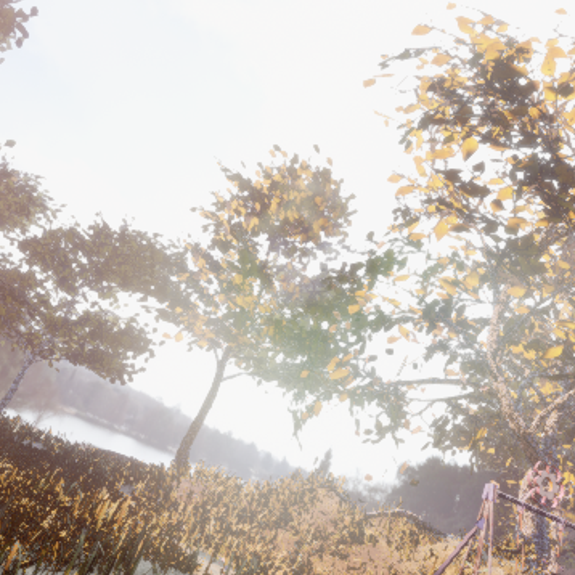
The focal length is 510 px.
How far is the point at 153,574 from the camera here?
46.4ft

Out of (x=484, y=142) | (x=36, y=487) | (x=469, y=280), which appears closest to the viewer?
(x=36, y=487)

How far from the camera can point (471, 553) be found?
27.0 meters

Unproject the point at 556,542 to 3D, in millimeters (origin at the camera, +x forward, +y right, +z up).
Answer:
(53810, 27036, -25047)

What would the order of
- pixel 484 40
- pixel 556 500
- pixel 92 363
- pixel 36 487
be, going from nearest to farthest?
pixel 556 500 < pixel 36 487 < pixel 484 40 < pixel 92 363

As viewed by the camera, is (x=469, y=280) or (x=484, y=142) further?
(x=469, y=280)

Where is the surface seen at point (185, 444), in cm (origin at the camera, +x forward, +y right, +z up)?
(4796, -901, -1364)

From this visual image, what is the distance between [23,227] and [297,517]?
119 feet

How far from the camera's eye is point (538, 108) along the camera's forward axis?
20.4 metres

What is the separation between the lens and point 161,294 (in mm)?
42825

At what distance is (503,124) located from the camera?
21026 millimetres

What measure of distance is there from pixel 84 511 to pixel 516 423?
71.4ft

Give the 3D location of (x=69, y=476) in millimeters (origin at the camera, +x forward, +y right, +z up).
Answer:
(24042, -9588, -8170)

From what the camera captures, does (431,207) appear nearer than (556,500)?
No

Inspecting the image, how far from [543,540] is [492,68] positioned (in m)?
27.4

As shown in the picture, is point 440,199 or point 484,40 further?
point 440,199

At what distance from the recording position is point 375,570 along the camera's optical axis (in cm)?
2529

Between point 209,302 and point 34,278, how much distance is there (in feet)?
50.2

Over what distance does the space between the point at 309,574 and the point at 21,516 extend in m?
15.5

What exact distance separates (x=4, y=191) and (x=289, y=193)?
26854mm

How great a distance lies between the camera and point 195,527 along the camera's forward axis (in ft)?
71.2

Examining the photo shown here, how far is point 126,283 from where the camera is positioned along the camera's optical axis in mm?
45672

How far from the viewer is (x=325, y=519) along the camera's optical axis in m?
28.1
